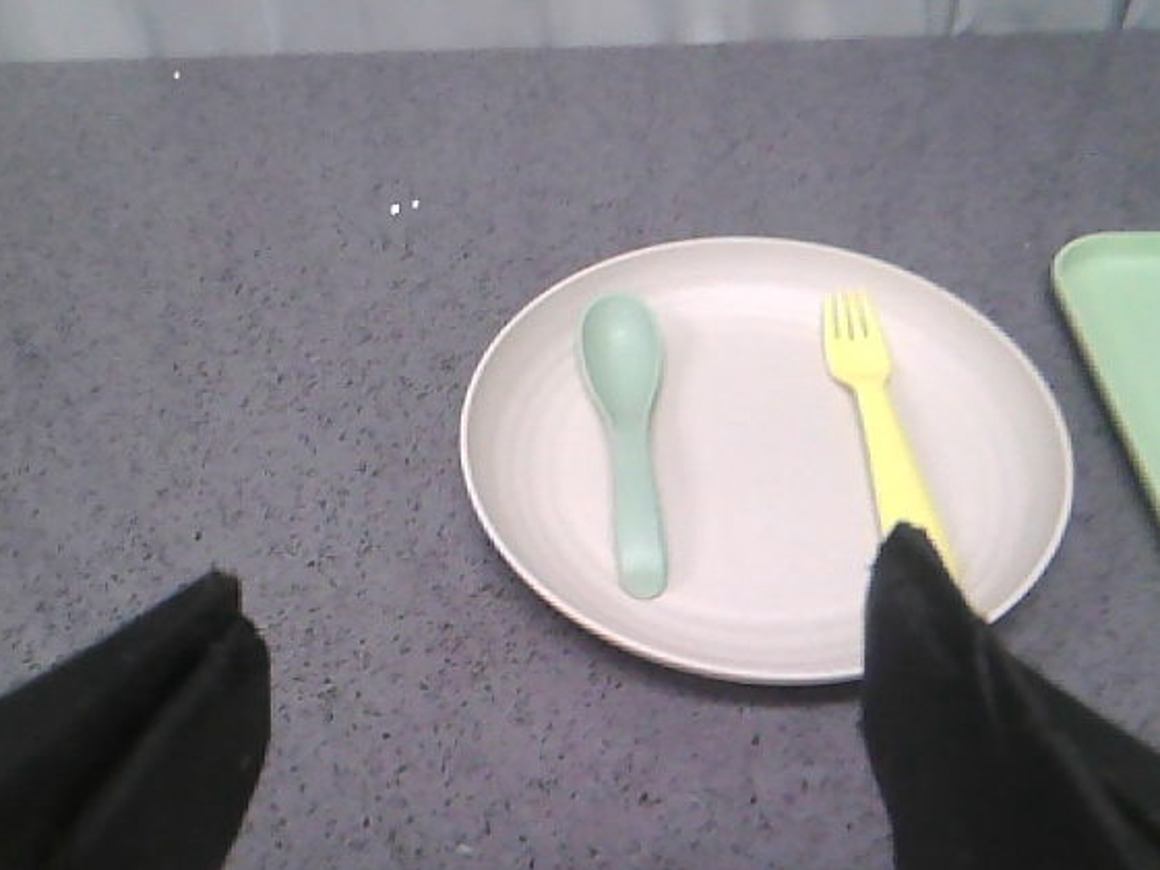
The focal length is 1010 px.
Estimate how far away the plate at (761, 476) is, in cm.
36.4
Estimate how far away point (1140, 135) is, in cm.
56.0
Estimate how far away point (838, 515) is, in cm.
38.7
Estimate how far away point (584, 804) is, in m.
0.314
